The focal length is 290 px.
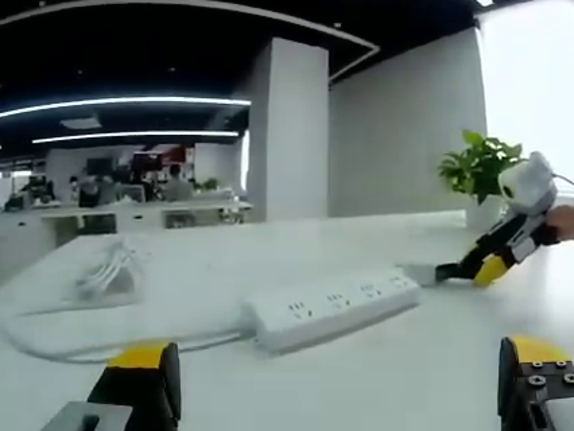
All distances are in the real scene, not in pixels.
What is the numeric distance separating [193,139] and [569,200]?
5.226 m

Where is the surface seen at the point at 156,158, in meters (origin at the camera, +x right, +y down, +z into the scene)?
(-2.205, -0.928, 4.363)

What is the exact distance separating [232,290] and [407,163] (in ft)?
9.159

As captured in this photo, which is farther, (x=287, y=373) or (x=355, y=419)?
(x=287, y=373)

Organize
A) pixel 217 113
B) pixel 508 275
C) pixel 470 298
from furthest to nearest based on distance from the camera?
1. pixel 217 113
2. pixel 508 275
3. pixel 470 298

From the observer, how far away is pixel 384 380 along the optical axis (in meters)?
0.183

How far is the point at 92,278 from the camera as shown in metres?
0.329

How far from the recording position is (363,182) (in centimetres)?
340.6

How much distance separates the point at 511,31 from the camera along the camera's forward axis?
4.806 ft

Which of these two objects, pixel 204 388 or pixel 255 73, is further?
pixel 255 73

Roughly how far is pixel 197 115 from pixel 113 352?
522.7 cm

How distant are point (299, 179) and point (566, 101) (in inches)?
105.17

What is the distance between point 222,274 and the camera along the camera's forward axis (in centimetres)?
47.8

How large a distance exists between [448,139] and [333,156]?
1858mm

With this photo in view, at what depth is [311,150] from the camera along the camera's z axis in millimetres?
3052

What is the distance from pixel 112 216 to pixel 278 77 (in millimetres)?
2141

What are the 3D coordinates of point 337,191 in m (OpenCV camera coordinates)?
(0.695, -0.325, 3.884)

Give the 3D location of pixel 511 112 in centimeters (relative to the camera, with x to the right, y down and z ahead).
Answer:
(178.1, -85.2, 166.5)

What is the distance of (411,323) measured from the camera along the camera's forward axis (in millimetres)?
267

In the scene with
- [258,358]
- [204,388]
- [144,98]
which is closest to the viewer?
[204,388]

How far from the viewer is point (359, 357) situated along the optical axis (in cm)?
22.0

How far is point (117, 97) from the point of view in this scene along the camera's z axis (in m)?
3.956

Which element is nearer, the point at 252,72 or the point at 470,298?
the point at 470,298
